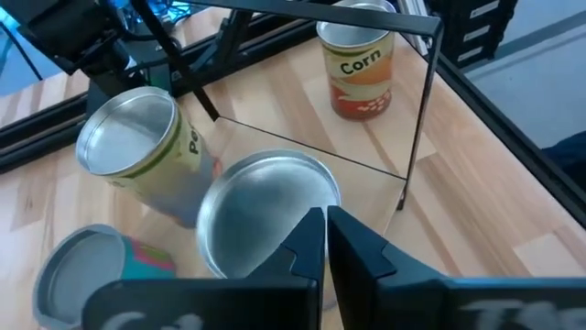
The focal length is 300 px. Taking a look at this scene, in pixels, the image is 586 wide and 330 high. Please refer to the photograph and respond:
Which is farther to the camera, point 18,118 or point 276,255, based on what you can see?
point 18,118

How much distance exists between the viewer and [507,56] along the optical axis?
120.2 centimetres

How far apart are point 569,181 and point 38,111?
606 mm

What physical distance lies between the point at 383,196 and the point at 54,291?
0.22 meters

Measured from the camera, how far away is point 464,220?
0.766 ft

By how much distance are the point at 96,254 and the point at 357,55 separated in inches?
8.83

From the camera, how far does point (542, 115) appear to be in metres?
1.04

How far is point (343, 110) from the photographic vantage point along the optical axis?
29.0 centimetres

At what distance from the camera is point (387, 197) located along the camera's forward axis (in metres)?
0.21

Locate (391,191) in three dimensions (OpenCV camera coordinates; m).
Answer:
(0.069, 0.017, 0.214)

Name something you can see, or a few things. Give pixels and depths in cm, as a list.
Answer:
- Corn can (361, 63): 22.9 cm

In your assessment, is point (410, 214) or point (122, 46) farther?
point (122, 46)

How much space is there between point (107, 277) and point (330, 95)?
23.3 cm

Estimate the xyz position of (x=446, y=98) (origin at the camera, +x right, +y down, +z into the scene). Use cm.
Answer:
(14.7, -6.8, 28.8)

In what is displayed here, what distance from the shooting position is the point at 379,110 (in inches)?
11.36

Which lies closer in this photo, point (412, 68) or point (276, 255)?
point (276, 255)

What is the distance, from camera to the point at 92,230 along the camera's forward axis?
19.0 centimetres

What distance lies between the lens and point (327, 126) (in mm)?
305
